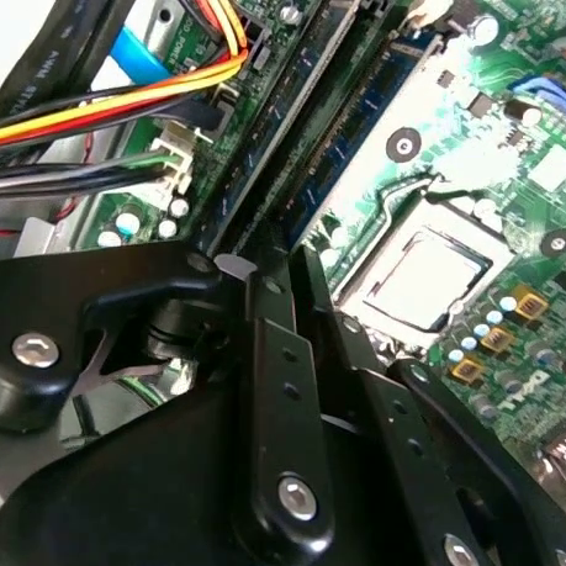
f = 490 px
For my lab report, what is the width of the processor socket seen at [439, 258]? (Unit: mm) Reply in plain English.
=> The real width of the processor socket seen at [439, 258] is roughly 54 millimetres.
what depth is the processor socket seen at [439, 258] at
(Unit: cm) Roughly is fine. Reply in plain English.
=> The processor socket seen at [439, 258] is at a depth of 18 centimetres.
